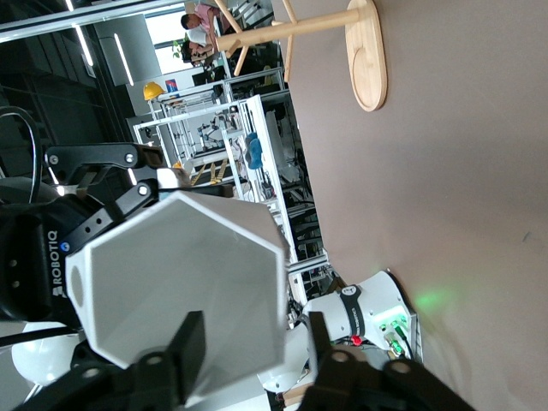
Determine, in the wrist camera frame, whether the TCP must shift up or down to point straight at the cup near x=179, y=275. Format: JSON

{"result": "up"}

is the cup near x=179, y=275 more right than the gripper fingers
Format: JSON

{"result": false}

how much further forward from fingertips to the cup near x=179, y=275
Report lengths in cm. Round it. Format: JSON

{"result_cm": 1}

